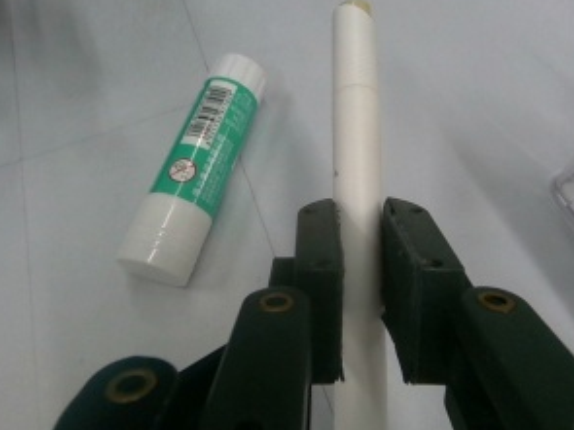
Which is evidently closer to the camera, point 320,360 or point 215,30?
point 320,360

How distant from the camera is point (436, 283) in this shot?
0.070 metres

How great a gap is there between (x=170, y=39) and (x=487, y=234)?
0.595 ft

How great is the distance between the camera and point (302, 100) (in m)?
0.195

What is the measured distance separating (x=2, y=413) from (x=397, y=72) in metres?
0.204

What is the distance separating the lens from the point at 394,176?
6.75 inches

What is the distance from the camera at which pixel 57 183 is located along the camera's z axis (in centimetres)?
19.0

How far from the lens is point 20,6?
248mm

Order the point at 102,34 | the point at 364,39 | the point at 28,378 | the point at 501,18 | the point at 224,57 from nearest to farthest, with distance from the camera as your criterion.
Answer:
the point at 364,39 → the point at 28,378 → the point at 224,57 → the point at 501,18 → the point at 102,34

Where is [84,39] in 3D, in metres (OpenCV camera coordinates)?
(-0.106, -0.093, 0.231)

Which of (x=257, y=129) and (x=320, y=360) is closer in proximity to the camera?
(x=320, y=360)

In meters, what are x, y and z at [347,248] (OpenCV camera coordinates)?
(0.013, 0.007, 0.093)

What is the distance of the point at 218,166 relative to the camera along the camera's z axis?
0.529 ft

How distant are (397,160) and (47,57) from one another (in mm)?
187

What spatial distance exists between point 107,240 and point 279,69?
110 mm

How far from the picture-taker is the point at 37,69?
224 mm

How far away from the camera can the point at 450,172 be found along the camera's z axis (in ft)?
0.555

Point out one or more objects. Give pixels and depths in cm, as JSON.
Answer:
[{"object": "thin stick", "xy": [357, 133], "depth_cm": 9.6}]
